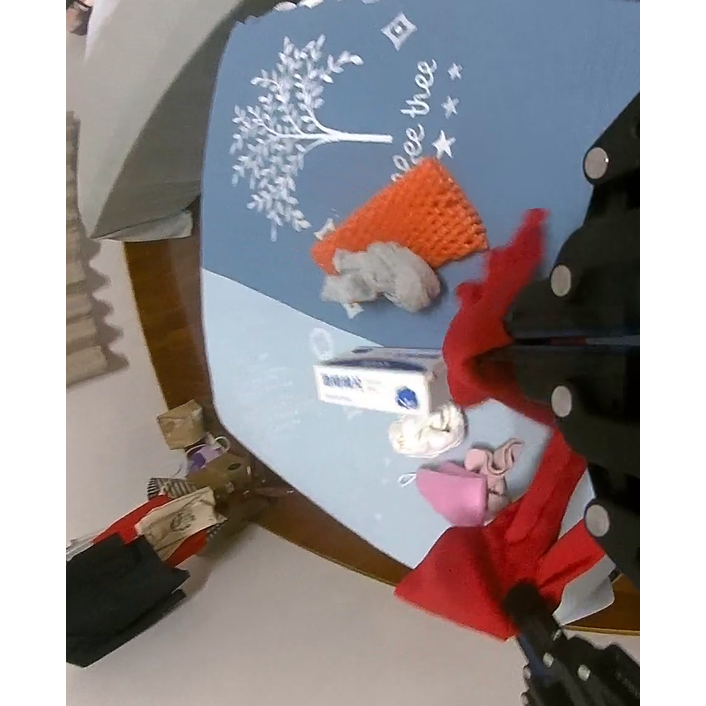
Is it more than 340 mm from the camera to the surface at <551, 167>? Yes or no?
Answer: no
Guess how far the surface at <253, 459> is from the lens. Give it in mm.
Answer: 1619 mm
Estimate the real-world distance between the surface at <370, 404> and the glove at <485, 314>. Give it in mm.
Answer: 169 mm
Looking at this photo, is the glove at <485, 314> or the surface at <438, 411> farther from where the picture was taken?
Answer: the surface at <438, 411>
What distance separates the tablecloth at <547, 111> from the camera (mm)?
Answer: 176 mm
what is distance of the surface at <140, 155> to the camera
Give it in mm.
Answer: 854 mm
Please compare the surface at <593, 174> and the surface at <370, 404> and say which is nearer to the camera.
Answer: the surface at <593, 174>
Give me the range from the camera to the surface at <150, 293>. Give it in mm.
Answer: 1954 mm
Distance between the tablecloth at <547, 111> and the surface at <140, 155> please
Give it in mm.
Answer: 1087 mm
